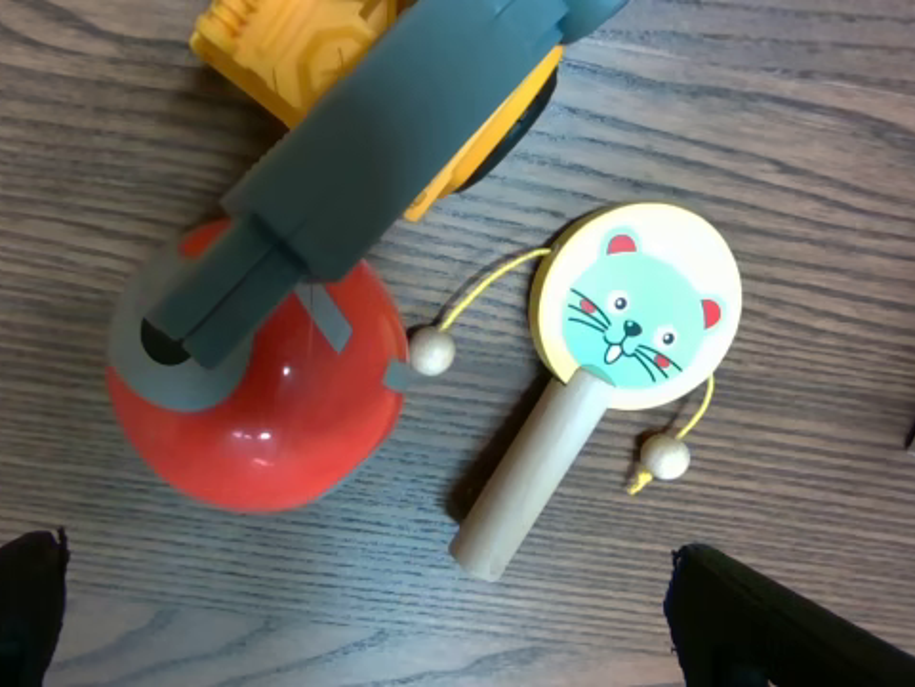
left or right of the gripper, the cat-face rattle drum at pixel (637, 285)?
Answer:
Right.
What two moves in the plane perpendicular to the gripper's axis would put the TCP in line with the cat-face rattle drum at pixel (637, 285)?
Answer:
6.3 cm to the right, then 2.1 cm up.
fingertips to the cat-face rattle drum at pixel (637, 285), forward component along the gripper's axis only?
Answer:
6.7 cm.
